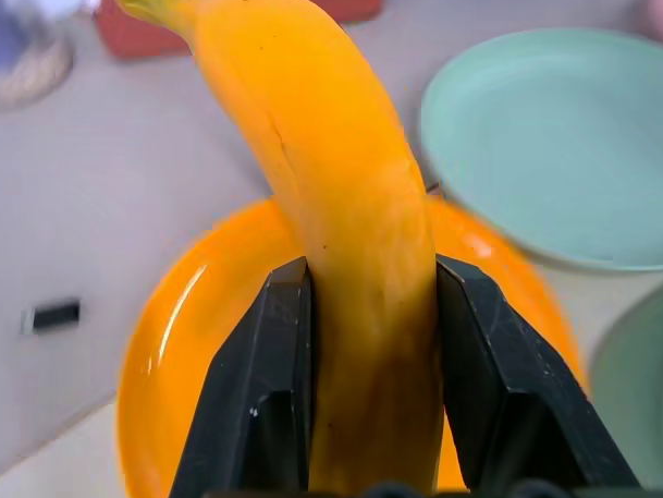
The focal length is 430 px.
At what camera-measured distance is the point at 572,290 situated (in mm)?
211

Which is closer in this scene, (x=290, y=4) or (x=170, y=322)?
(x=290, y=4)

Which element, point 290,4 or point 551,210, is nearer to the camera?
point 290,4

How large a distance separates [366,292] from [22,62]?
386 millimetres

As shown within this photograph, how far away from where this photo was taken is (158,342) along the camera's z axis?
200 mm

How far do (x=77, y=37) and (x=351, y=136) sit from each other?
1.439 feet

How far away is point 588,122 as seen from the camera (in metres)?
0.274

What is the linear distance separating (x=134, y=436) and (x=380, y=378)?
143 millimetres

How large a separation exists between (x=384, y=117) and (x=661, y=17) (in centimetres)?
36.5

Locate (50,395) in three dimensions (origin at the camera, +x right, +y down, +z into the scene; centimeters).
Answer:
(-13.9, 7.2, 21.1)

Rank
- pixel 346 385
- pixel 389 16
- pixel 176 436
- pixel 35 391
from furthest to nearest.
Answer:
pixel 389 16 → pixel 35 391 → pixel 176 436 → pixel 346 385

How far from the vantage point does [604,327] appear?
199mm

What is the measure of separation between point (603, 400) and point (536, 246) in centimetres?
7.4

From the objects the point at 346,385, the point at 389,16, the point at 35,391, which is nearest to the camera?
the point at 346,385

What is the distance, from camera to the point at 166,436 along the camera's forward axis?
0.179 meters

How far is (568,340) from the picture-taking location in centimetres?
18.4

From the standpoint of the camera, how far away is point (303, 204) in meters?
0.085

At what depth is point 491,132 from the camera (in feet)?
0.905

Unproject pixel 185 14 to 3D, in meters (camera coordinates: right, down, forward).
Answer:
(-0.034, -0.055, 0.100)

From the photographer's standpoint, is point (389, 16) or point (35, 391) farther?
point (389, 16)

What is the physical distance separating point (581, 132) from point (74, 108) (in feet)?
1.239

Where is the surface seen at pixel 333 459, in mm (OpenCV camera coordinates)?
(0, 41, 83)

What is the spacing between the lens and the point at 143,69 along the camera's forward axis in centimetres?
36.8
